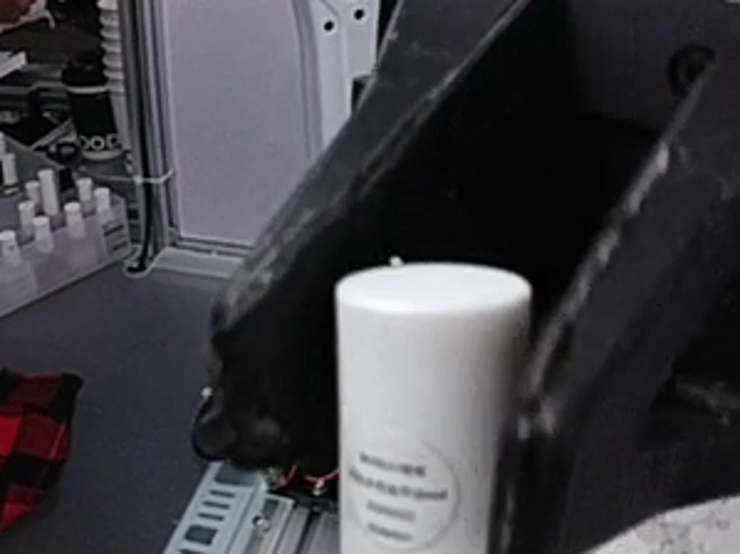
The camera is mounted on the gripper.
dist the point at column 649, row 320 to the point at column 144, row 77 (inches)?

Around 30.2 inches.

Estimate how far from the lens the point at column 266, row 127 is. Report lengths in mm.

Roughly 776 millimetres.

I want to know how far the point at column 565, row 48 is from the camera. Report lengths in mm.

I'd estimate 122 millimetres.

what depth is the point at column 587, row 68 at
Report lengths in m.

0.122 metres or so.

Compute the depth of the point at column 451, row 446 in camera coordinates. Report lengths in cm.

6.4 centimetres, roughly.

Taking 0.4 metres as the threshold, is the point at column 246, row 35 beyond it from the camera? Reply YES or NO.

YES

